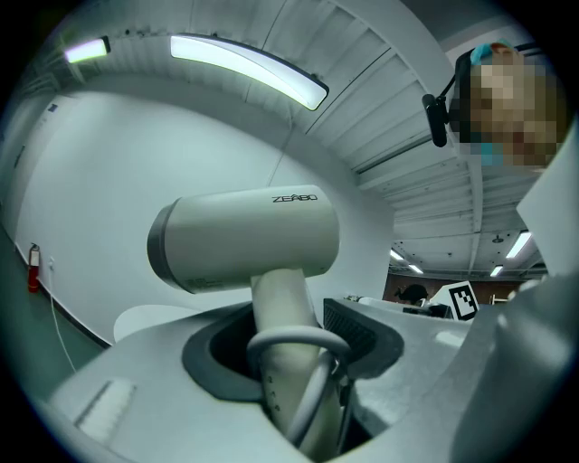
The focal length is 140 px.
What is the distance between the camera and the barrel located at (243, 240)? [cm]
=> Its depth is about 9 cm.
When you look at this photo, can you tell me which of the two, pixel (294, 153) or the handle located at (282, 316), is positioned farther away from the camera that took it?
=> Pixel (294, 153) is the farther one.
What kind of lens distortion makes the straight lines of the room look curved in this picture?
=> Fisheye (wide-angle) distortion
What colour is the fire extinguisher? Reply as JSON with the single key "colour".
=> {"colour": "red"}
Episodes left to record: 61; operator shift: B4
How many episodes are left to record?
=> There are 61 episodes left to record.
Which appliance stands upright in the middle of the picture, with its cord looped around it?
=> A hair dryer
